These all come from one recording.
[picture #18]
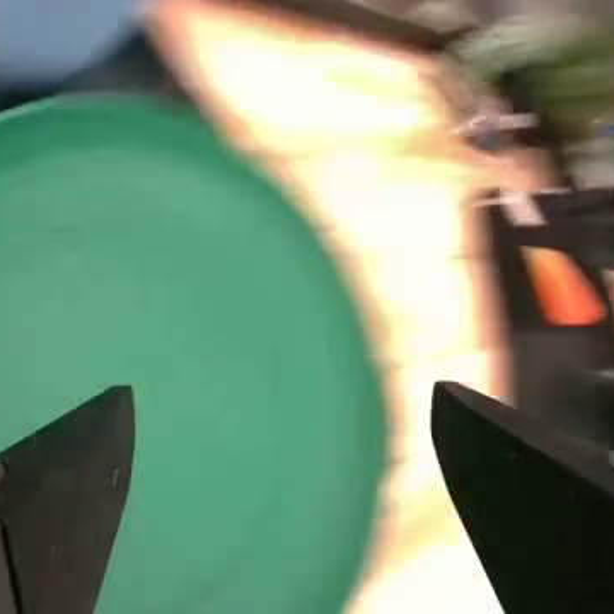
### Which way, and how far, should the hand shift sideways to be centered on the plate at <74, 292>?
The horizontal offset in the image from the tool tip to the plate at <74, 292> is 7.6 cm to the left.

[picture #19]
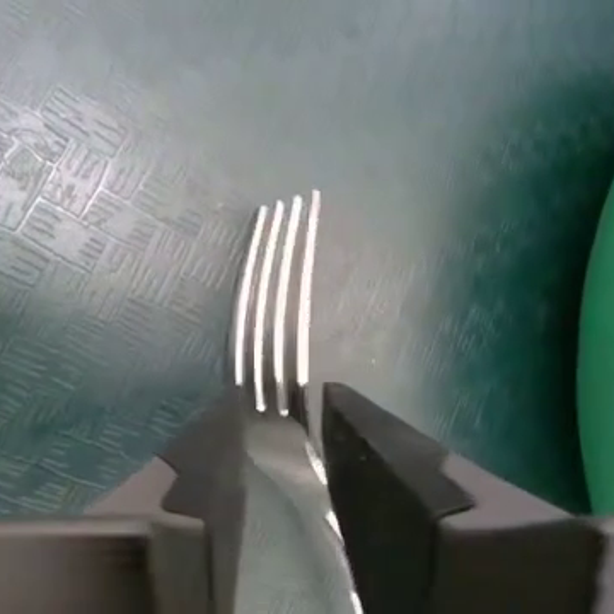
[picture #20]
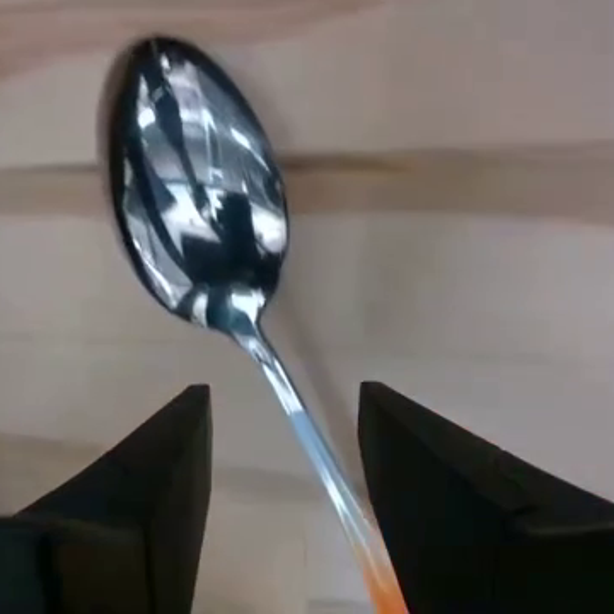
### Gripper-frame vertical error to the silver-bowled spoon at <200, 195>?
The gripper's vertical error to the silver-bowled spoon at <200, 195>, expressed in its own frame, is 4.0 cm up.

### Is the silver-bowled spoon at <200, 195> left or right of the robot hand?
In the photo, the silver-bowled spoon at <200, 195> is found to the left of the gripper.

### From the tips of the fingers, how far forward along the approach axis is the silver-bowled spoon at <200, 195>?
The gripper's remaining advance to be level with the silver-bowled spoon at <200, 195> is 1.3 cm.

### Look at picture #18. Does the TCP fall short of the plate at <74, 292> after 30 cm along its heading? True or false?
false

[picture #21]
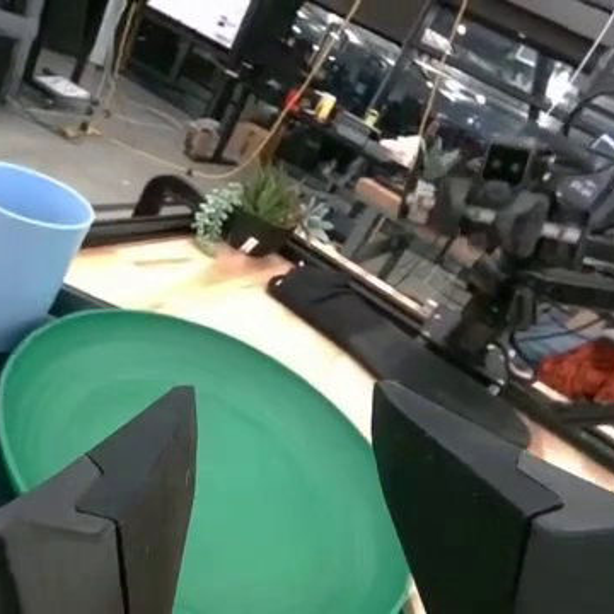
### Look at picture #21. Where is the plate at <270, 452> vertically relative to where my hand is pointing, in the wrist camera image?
Measured in the wrist cam image, the plate at <270, 452>'s vertical distance from the end effector's aim line is 16.7 cm down.

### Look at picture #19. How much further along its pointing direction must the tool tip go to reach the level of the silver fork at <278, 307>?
The forward offset of the silver fork at <278, 307> from the gripper's fingertips along the tool axis is 2.3 cm.

